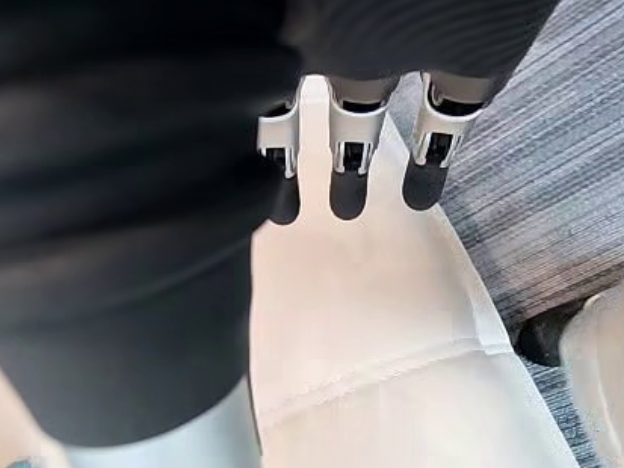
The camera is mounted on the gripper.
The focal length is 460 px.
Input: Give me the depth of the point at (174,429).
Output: 65 mm
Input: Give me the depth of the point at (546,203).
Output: 562 mm
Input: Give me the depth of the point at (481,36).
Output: 83 mm
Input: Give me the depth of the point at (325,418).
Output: 276 mm
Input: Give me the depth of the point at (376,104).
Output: 139 mm
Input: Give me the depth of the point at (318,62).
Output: 84 mm
